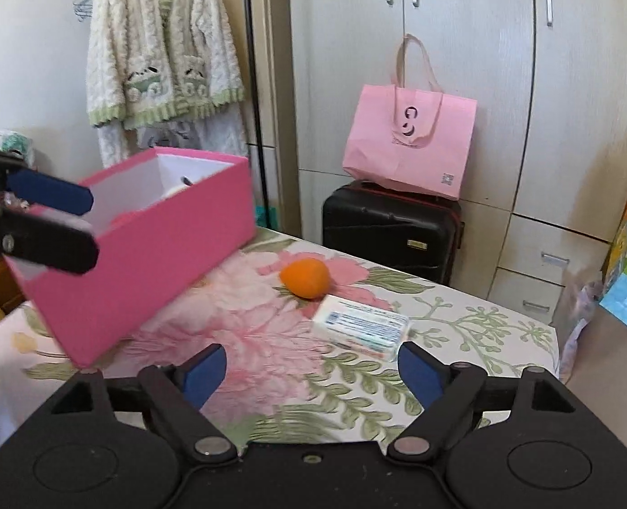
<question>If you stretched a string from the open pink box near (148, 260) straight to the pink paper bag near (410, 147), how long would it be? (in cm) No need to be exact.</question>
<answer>68 centimeters</answer>
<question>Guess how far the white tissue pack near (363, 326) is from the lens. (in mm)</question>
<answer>275 millimeters</answer>
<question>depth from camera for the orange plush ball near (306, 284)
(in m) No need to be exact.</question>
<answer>0.33 meters</answer>
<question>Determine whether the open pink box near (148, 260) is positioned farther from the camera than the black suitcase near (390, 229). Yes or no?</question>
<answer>No</answer>
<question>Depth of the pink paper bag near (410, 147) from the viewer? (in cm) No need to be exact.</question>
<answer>78 centimeters</answer>
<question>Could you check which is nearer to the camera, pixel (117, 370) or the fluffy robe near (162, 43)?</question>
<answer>Pixel (117, 370)</answer>
